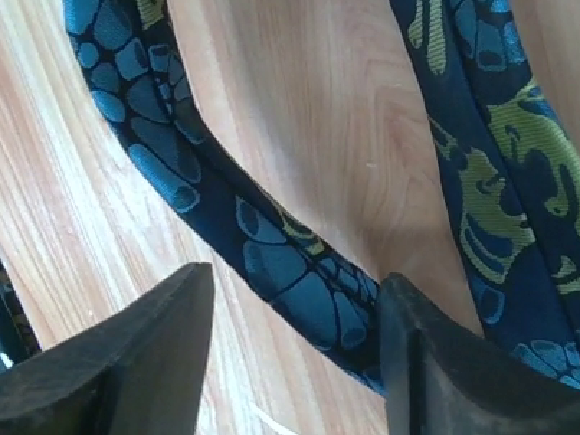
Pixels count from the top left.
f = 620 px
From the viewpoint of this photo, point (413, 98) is 5.6in away.
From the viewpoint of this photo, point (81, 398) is 2.9in away.
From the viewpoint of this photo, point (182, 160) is 5.1in away.
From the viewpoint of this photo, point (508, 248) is 5.4in away.
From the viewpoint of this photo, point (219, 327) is 8.0in away.
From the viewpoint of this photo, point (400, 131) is 5.8in away.
